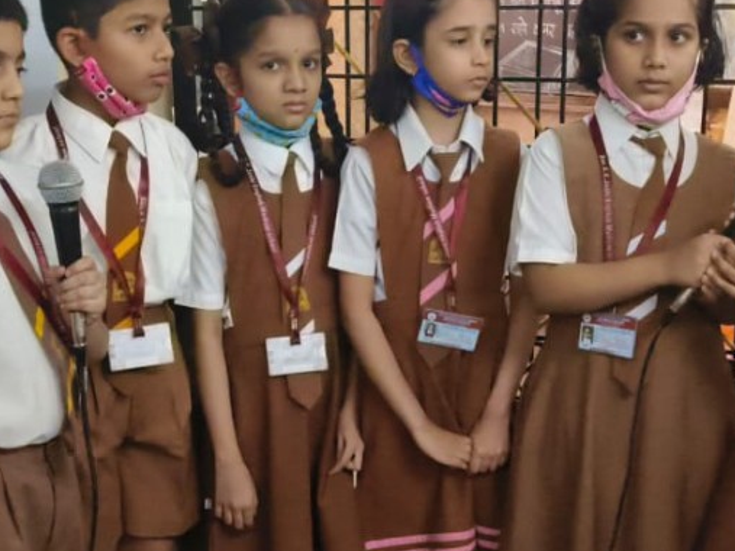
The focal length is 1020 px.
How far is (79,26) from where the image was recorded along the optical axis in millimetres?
1834

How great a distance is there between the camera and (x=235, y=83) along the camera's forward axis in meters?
1.97

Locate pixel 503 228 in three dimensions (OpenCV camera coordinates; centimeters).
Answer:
(26, -9, 194)

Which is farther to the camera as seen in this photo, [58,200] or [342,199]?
[342,199]

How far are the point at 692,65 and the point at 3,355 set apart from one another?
1237 millimetres

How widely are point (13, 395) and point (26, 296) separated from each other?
152 mm

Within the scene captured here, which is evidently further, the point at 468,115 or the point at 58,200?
the point at 468,115

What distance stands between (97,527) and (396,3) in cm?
110

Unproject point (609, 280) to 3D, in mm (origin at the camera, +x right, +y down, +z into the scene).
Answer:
(411, 9, 1722)

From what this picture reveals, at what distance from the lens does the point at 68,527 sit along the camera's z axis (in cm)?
164

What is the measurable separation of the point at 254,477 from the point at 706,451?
0.84 metres

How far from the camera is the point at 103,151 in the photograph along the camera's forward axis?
5.90 ft

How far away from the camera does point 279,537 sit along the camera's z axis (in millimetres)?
1933

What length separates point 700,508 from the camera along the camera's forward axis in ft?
5.90

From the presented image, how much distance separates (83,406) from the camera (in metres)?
1.68

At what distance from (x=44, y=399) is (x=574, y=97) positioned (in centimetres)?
315

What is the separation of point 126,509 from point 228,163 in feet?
2.18

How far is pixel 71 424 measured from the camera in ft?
5.46

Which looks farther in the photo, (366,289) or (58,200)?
(366,289)

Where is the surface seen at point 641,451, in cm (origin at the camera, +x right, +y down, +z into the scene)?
(48, 31, 177)

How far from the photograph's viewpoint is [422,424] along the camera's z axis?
6.20ft
